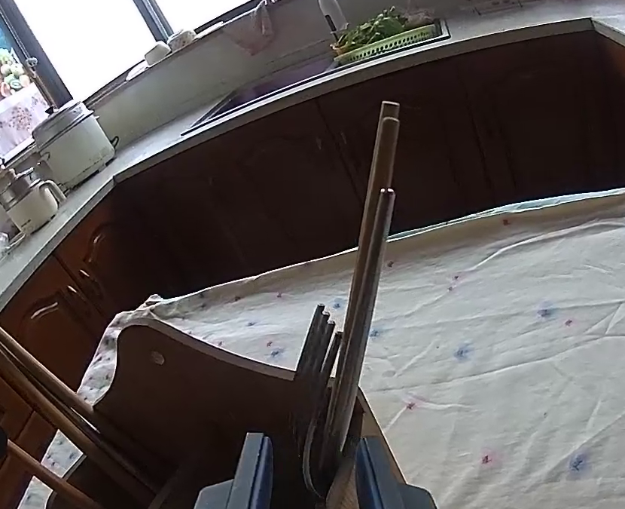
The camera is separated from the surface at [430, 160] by 116.3 centimeters.
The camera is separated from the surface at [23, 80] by 186.3 centimeters.
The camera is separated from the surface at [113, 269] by 133.2 centimeters.
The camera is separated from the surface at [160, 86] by 178.8 centimeters.
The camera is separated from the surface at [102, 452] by 19.4 centimeters.
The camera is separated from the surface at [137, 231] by 145.5 centimeters.
